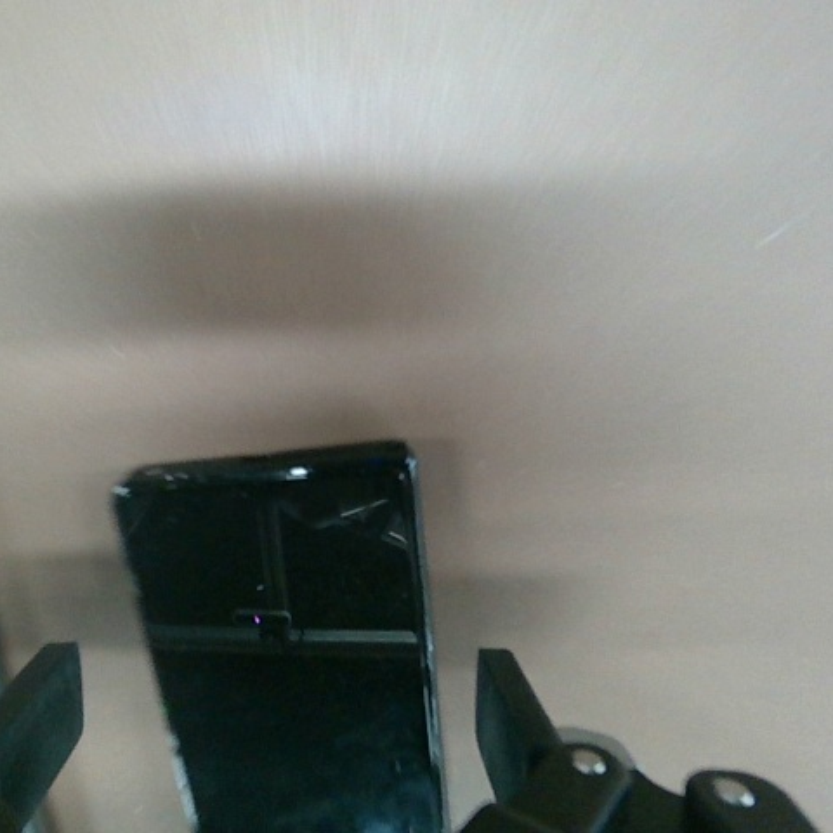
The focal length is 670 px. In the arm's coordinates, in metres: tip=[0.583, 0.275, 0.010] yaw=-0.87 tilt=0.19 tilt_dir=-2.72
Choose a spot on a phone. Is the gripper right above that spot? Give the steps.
Phone: pixel (283, 592)
Going straight down, the gripper lands at: (287, 654)
Gap right in the picture ≈ -0.001 m
Gap up in the picture ≈ 0.018 m
Picture right, in the arm's axes = (cos(yaw), sin(yaw)) = (cos(-0.87), sin(-0.87)) = (0.645, -0.764)
Picture up, in the arm's axes = (-sin(yaw), cos(yaw)) = (0.764, 0.645)
Move = gap right × picture right + gap up × picture up = -0.001 × (0.645, -0.764) + 0.018 × (0.764, 0.645) = (0.013, 0.012) m
Goal = tip + move = (0.583, 0.275) + (0.013, 0.012) = (0.596, 0.287) m
Length of the move = √(0.013² + 0.012²) = 0.018 m
Lined up (within 0.02 m)? 0.018 < 0.02, so yes
